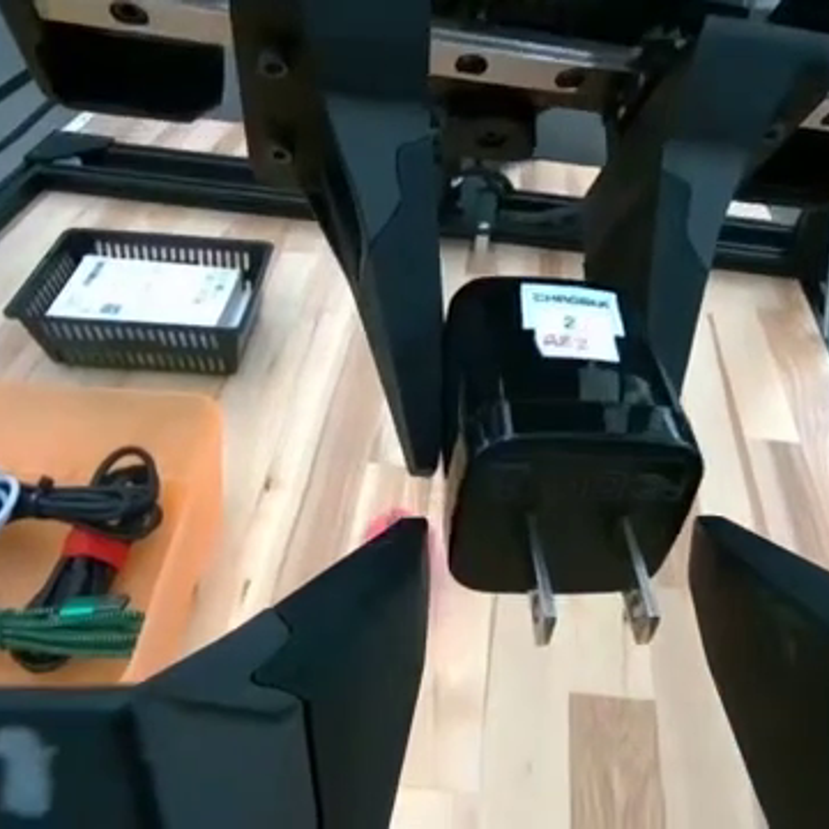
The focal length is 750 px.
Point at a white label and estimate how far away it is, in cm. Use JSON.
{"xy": [118, 288], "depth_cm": 53.9}
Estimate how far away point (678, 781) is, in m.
0.36
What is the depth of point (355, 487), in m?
0.48
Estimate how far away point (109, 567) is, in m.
0.40
